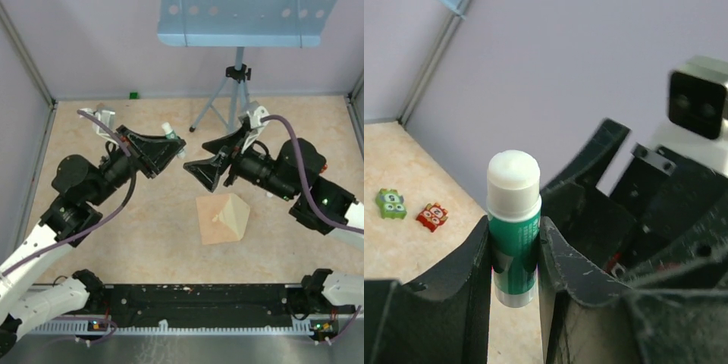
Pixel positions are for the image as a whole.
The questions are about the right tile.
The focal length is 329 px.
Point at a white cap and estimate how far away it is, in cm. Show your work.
Location: (513, 182)
Opposite edges: (513, 150), (513, 221)
Apparent span = 221 - 150 = 71 px
Real span ≈ 2.4 cm
Distance = focal length × real span / apparent span = 329 × 2.4 / 71 = 11.1 cm
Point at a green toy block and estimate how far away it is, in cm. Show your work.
Location: (391, 203)
Opposite edges: (376, 203), (403, 203)
Apparent span = 403 - 376 = 27 px
Real span ≈ 5.4 cm
Distance = focal length × real span / apparent span = 329 × 5.4 / 27 = 65.8 cm
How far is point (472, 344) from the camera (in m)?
0.079
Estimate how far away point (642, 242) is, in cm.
22.1
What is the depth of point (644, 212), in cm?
22.0
